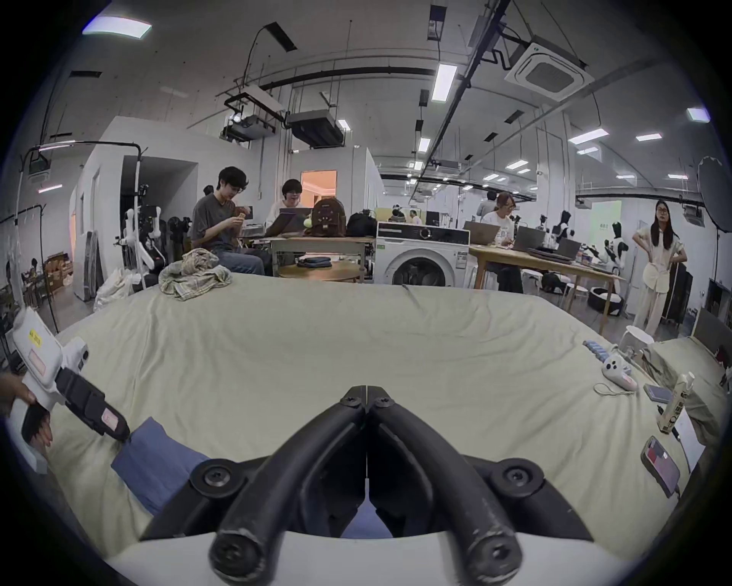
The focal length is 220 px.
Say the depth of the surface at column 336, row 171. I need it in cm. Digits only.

549.7

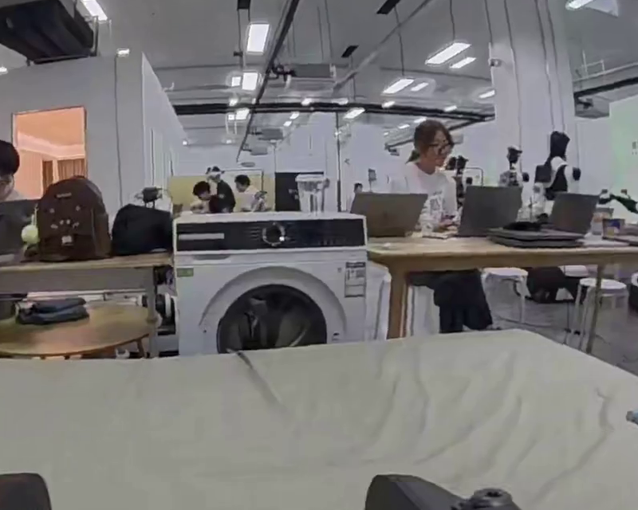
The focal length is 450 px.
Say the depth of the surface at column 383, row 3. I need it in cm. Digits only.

751.0

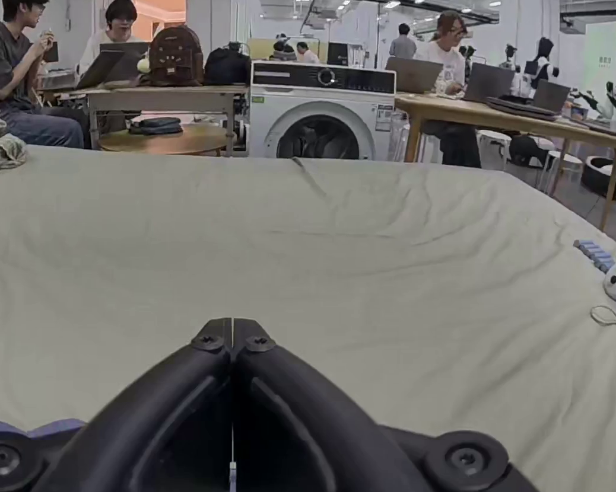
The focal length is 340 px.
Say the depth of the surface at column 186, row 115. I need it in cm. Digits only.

203.9

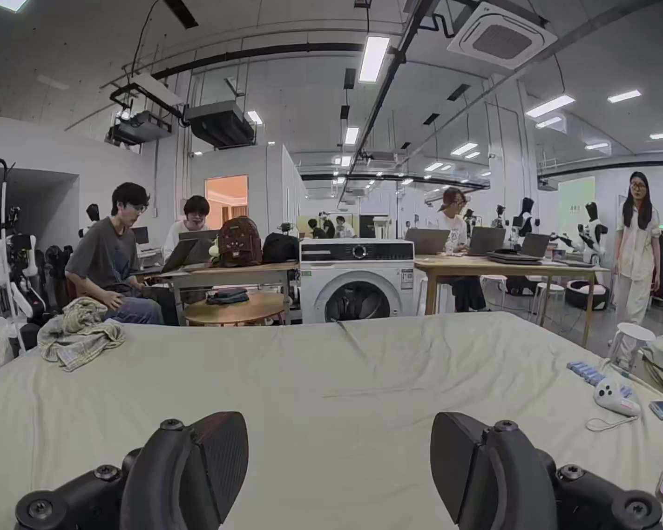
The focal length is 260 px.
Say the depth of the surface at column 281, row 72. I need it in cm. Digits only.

512.4

